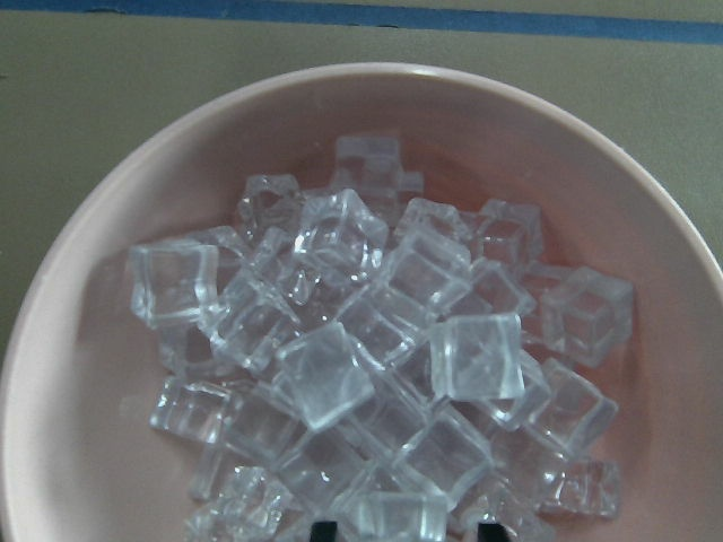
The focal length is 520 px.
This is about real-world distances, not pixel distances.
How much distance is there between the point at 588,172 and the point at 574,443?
8.9 centimetres

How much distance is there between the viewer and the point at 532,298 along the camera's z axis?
17.3 centimetres

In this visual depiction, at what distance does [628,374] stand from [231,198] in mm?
151

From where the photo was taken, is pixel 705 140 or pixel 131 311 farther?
pixel 705 140

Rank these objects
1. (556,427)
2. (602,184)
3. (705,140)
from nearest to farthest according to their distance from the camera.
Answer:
1. (602,184)
2. (556,427)
3. (705,140)

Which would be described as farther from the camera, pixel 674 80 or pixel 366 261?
pixel 674 80

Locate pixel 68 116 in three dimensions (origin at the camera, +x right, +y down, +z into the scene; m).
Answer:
(-0.138, -0.072, 0.244)

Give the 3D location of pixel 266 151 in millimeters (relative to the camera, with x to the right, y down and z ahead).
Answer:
(-32, -39, 172)

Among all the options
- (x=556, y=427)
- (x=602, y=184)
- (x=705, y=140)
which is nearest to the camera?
(x=602, y=184)

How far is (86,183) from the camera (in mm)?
242

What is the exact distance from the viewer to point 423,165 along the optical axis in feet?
0.62

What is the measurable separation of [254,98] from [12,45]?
18.1 centimetres

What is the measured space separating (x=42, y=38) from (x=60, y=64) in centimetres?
1.6

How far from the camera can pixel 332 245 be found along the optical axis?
0.17m

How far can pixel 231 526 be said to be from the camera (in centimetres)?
18.3

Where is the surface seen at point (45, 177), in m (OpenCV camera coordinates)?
(-0.148, -0.043, 0.243)

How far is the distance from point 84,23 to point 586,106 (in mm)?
240

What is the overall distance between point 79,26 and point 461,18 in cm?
18.1

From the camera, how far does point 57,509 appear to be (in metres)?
0.15

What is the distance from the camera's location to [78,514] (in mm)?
158

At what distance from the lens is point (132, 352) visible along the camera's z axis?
184mm

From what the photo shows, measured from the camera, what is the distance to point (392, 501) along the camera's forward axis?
15.4 centimetres

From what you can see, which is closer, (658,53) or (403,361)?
(403,361)
